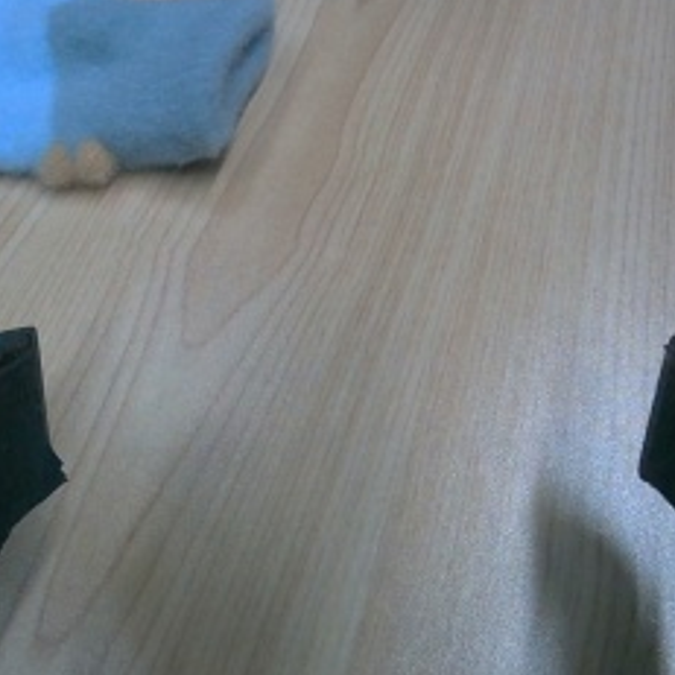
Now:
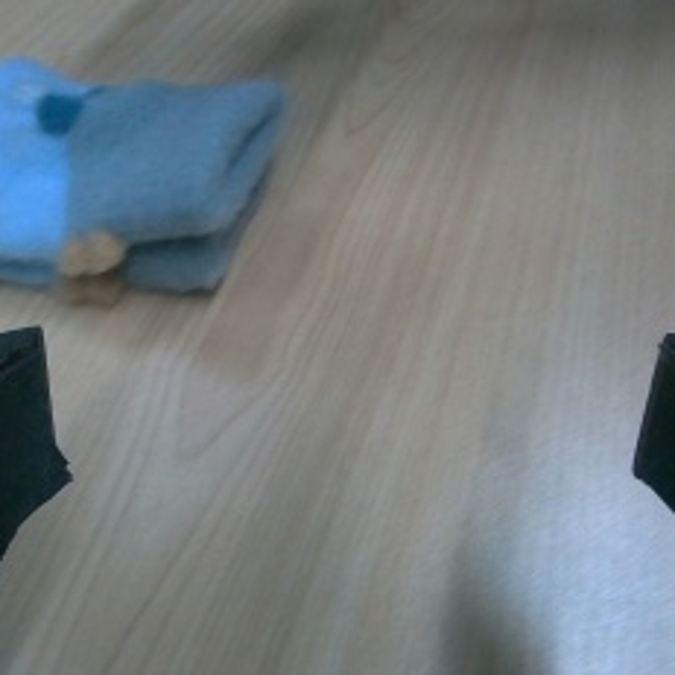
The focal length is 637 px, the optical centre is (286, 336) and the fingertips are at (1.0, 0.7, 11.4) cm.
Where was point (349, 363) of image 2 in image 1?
[371, 239]
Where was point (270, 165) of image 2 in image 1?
[273, 45]
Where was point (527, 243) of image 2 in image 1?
[568, 108]
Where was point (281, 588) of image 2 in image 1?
[306, 481]
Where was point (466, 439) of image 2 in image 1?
[508, 315]
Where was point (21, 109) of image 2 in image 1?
out of view
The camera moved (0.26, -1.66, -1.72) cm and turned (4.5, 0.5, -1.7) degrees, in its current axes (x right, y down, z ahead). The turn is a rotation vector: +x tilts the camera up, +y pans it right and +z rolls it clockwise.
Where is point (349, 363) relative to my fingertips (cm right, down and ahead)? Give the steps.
Same point in image 1: (371, 239)
Lens distortion: small
Corrected for the turn = (371, 239) rotated by (-4.5, -0.5, 1.7) degrees = (367, 292)
Shift in y = 292 - 363 = -71 px
Pixels from centre = 292 - 336 = -44 px
Depth = (focal length · move down - pixels from centre · move ahead) / shift = (637 · (-1.66) - (-44) · (-1.72)) / (-71) = (-1057.42 - 75.68) / (-71) = -1133.1 / (-71) = 16.0 cm
Right of the camera = (x - centre x) · depth / focal length = (349 - 286) · 16.0 / 637 = 1.6 cm
Down from the camera = (y - centre y) · depth / focal length = (363 - 336) · 16.0 / 637 = 0.7 cm
From the fingertips = (right, down, depth) - fingertips = (1.6, 0.7, 16.0) - (1.0, 0.7, 11.4) = (0.6, 0.0, 4.6) cm
Between the fingers? no
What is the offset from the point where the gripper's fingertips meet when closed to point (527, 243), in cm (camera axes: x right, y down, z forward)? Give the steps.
Same point in image 1: (568, 108)
Lens distortion: small
Corrected for the turn = (568, 108) rotated by (-4.5, -0.5, 1.7) degrees = (560, 172)
Shift in y = 172 - 243 = -71 px
Pixels from centre = 172 - 336 = -164 px
Depth = (focal length · move down - pixels from centre · move ahead) / shift = (637 · (-1.66) - (-164) · (-1.72)) / (-71) = (-1057.42 - 282.08) / (-71) = -1339.5 / (-71) = 18.9 cm
Right of the camera = (x - centre x) · depth / focal length = (527 - 286) · 18.9 / 637 = 7.2 cm
Down from the camera = (y - centre y) · depth / focal length = (243 - 336) · 18.9 / 637 = -2.8 cm
From the fingertips = (right, down, depth) - fingertips = (7.2, -2.8, 18.9) - (1.0, 0.7, 11.4) = (6.2, -3.5, 7.5) cm
Between the fingers? no
